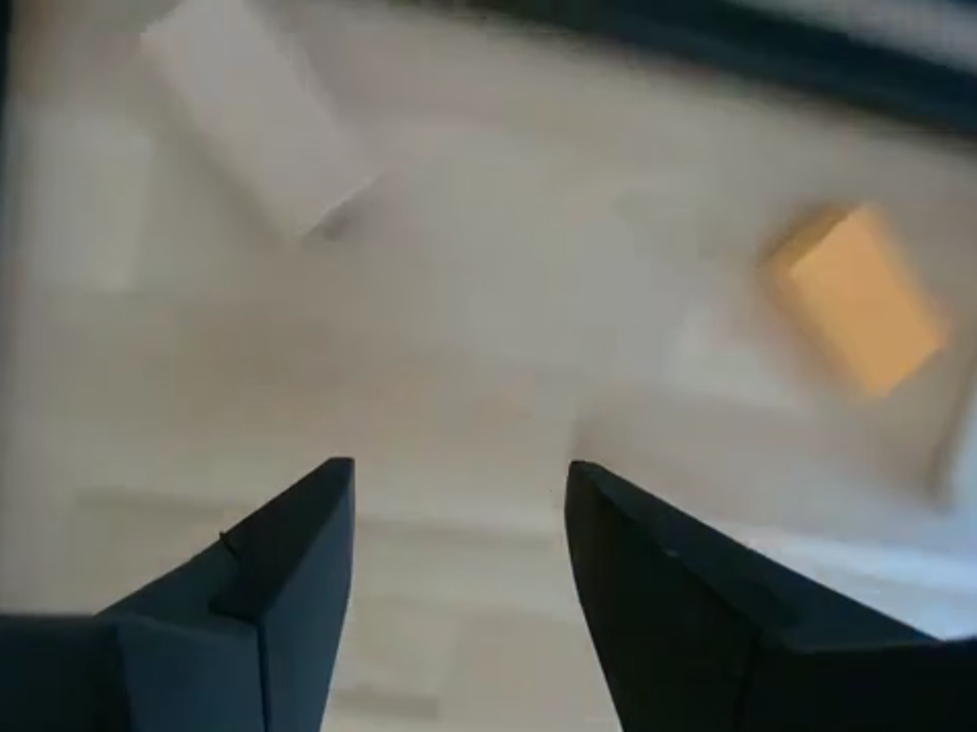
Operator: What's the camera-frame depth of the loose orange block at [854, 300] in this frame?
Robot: roughly 0.23 m
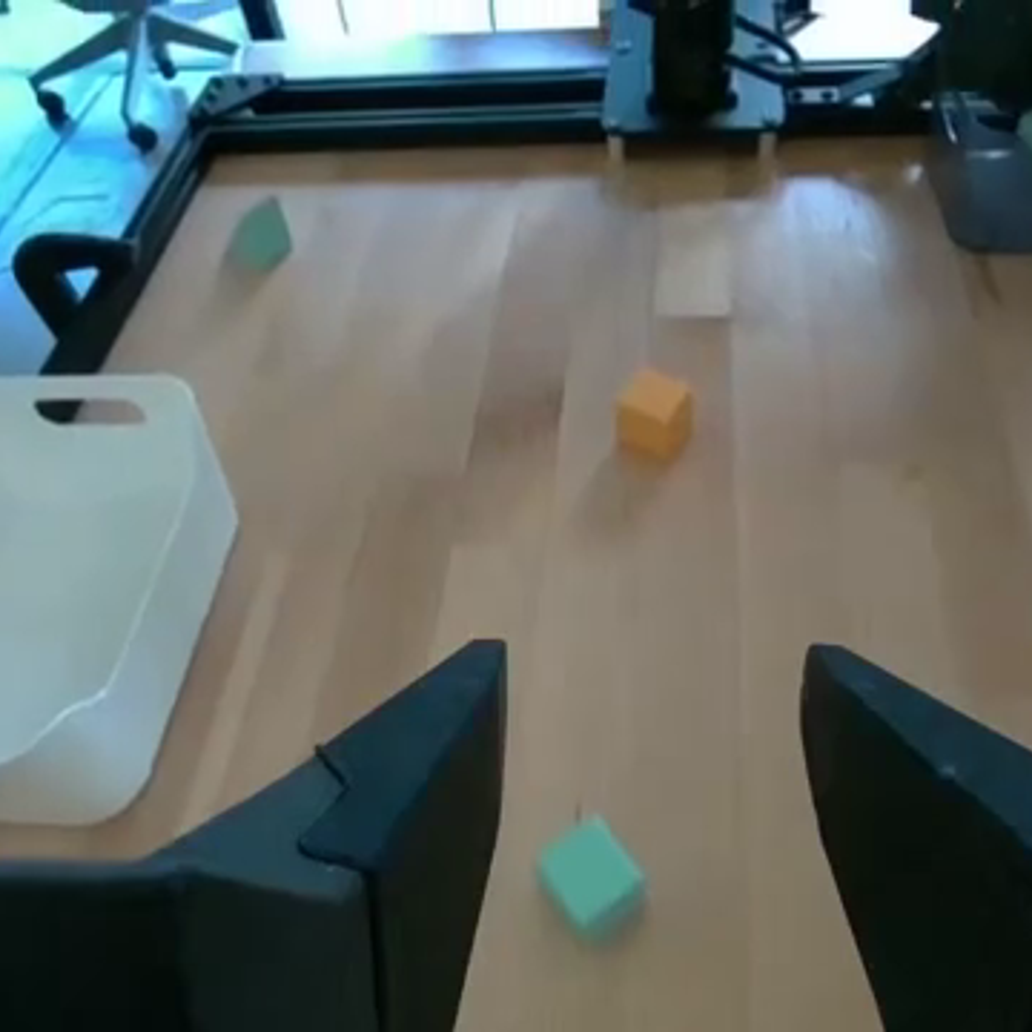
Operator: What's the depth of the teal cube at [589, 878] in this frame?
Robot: roughly 0.34 m
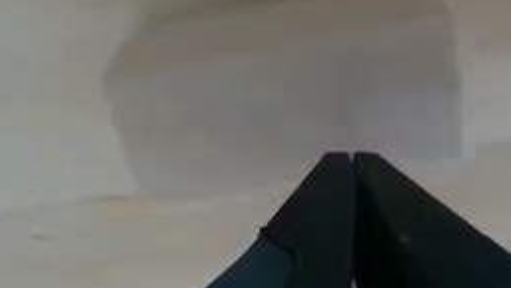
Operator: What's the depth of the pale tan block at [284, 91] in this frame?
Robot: roughly 0.15 m
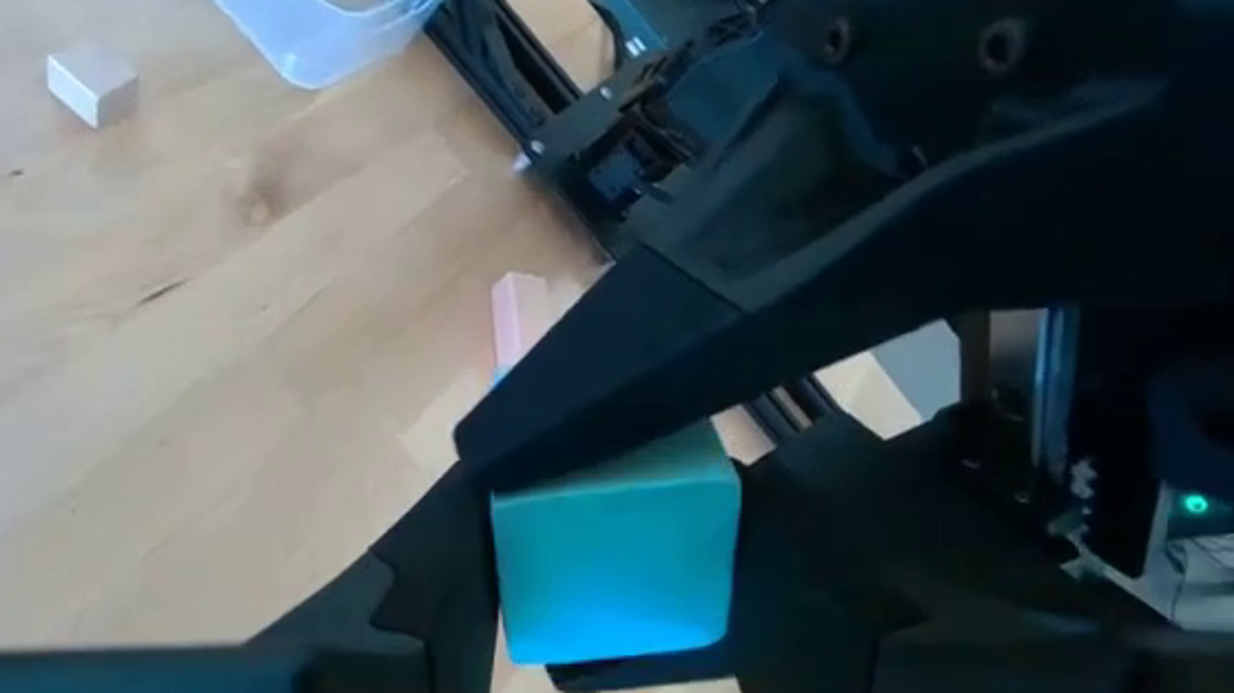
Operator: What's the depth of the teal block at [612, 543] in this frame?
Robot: roughly 0.09 m
